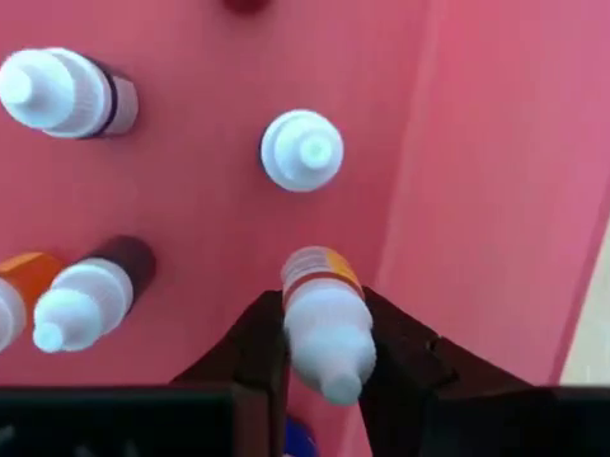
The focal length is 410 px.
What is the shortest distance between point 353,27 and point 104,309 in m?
0.090

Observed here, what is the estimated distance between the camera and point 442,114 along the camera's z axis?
0.382ft

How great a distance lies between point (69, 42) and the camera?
3.89 inches

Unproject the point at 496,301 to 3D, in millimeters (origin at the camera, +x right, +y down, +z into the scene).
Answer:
(58, 22, 130)

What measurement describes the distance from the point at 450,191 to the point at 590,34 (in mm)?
56

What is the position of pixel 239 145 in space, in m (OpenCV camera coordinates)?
(-0.018, -0.022, 0.109)

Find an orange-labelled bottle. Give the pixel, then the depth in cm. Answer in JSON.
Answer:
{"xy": [323, 323], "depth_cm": 7.2}

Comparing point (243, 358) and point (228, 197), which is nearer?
point (243, 358)

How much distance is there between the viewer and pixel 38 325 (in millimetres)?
68

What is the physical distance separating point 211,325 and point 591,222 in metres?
0.119

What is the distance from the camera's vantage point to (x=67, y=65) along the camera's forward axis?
0.239 ft

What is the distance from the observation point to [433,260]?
0.408ft

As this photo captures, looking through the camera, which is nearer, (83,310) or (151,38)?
(83,310)

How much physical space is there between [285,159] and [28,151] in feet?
0.222

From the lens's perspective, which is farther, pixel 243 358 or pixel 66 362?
pixel 66 362

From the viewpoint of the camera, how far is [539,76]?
0.387ft

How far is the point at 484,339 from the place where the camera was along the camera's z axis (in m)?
0.133

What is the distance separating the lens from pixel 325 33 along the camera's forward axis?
4.20 inches
